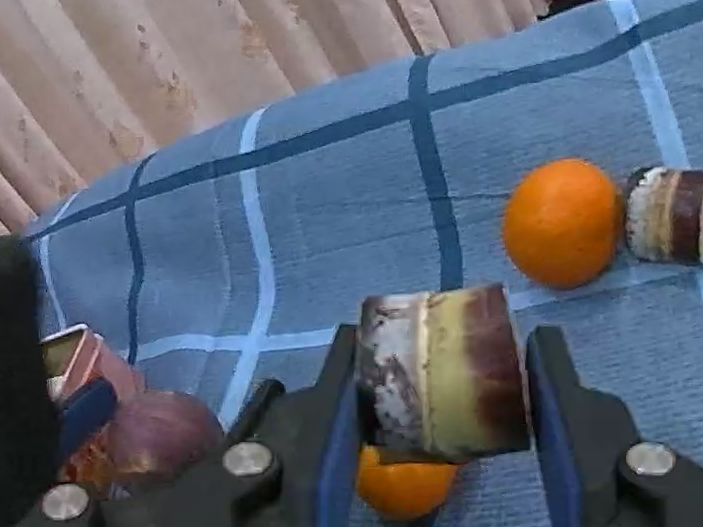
depth of the orange at column 564, row 212 = 215mm
gripper opening for the orange at column 564, row 212 = 47mm
